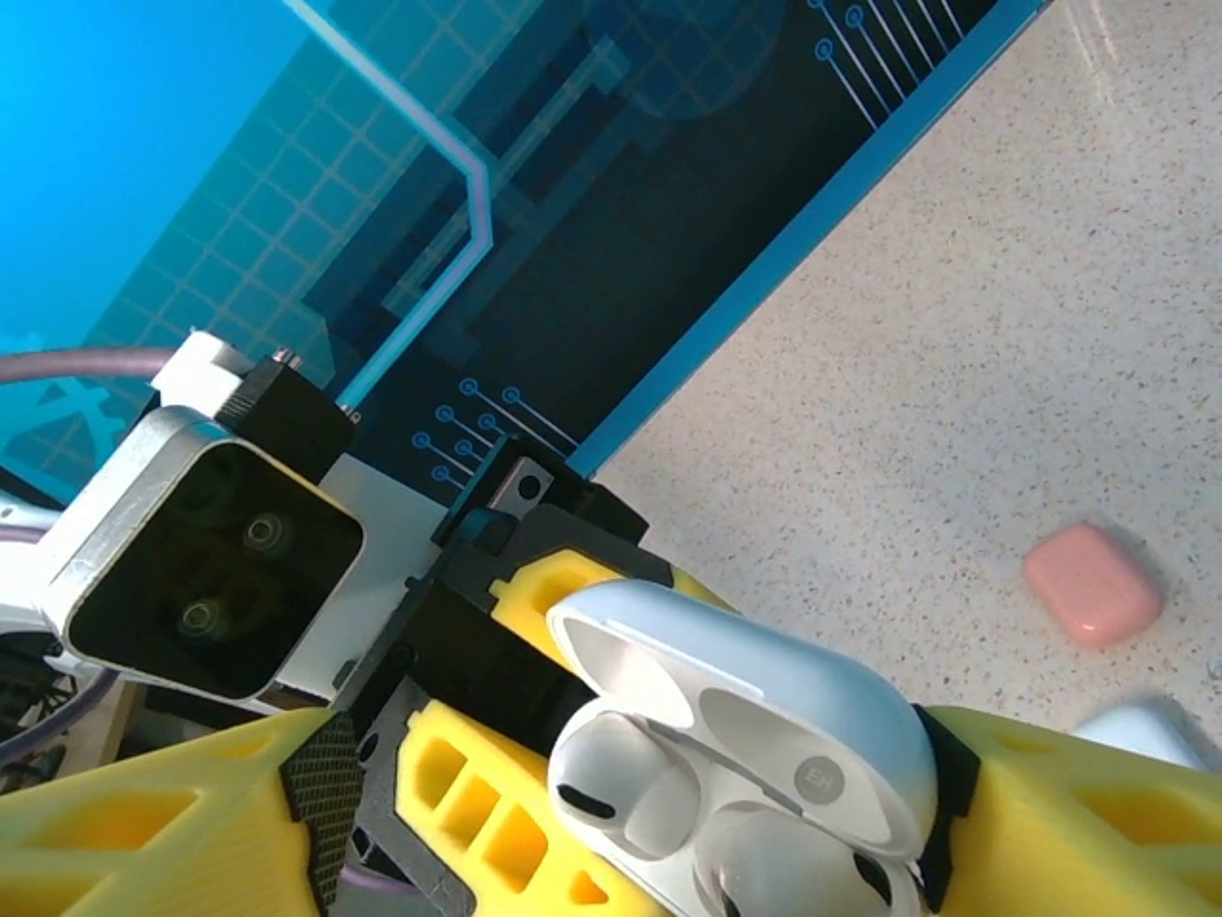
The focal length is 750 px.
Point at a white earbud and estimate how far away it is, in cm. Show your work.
Position in the image: (613, 778)
Edges: (559, 744), (695, 822)
Span in the image = √((695 − 559)² + (822 − 744)²) = 157 px
True span ≈ 2.1 cm
Depth = focal length × true span ÷ span in the image = 750 × 2.1 ÷ 157 = 10.0 cm
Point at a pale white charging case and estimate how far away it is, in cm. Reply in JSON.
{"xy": [783, 725], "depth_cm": 8.0}
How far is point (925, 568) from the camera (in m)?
0.438
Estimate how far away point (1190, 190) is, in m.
0.447
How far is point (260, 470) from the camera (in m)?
0.129
